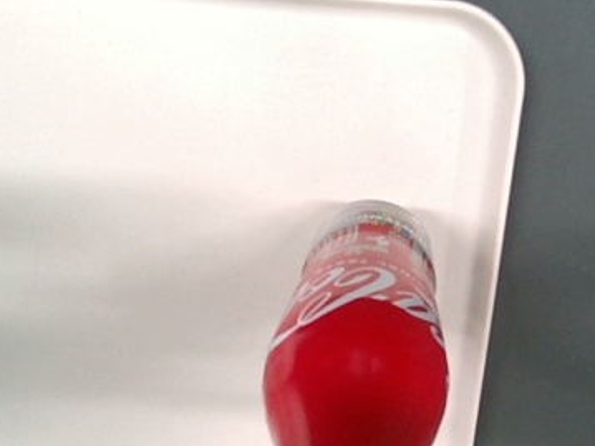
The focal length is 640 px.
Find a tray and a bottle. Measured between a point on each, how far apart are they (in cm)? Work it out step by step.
Tray: pixel (98, 166), depth ≈ 30.3 cm
Bottle: pixel (357, 362), depth ≈ 15.4 cm
Difference in the image plane ≈ 15.0 cm
Depth difference = 30.3 - 15.4 = 14.9 cm
Distance = √(difference in the image plane² + depth difference²) = √(15.0² + 14.9²) = 21.1 cm
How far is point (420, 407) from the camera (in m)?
0.155
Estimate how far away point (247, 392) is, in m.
0.341
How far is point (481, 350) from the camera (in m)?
0.320
